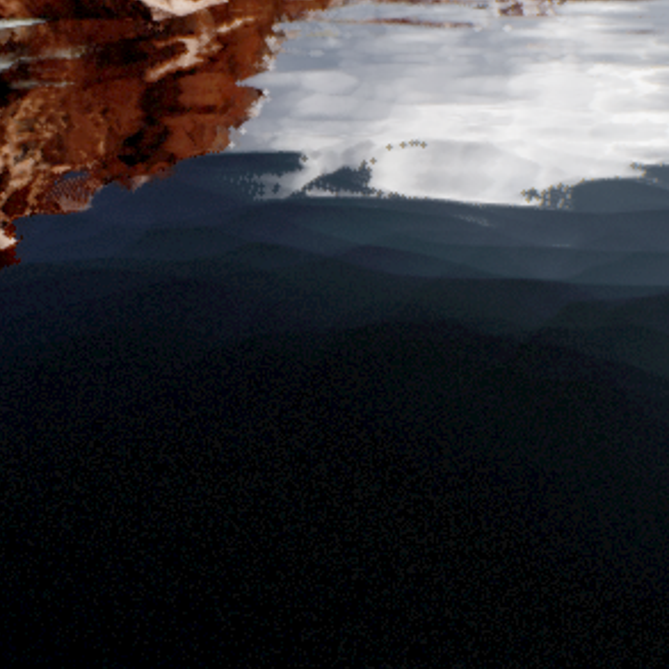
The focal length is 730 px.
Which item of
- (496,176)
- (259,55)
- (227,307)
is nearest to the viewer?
(227,307)

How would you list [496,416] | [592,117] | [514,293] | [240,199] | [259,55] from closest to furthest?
[496,416]
[514,293]
[240,199]
[592,117]
[259,55]

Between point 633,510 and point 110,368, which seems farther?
point 110,368

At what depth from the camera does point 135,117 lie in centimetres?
2223

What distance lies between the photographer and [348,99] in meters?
25.1

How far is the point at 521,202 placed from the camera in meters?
17.6

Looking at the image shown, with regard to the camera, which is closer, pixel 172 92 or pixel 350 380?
pixel 350 380

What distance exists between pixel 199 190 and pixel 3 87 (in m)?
13.7

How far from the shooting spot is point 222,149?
19.8 meters

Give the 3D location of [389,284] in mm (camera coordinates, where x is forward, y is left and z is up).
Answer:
(13718, -920, 963)

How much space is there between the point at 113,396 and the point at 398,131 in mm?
14504

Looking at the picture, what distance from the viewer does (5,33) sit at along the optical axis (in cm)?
3561

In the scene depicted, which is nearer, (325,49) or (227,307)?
(227,307)

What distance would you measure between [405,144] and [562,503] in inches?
531

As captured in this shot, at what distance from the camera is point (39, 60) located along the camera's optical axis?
29570 millimetres

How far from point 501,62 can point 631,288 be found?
19.4 m

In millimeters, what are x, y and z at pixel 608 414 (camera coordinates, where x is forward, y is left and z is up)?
(11070, -3552, -974)

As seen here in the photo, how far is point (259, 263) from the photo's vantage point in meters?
14.1

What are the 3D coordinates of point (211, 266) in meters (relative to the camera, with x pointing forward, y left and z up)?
(13.95, 2.39, 1.33)

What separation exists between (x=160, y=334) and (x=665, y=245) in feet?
33.6

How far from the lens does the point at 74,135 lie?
20435 mm

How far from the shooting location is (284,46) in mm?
33132

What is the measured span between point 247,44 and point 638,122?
707 inches
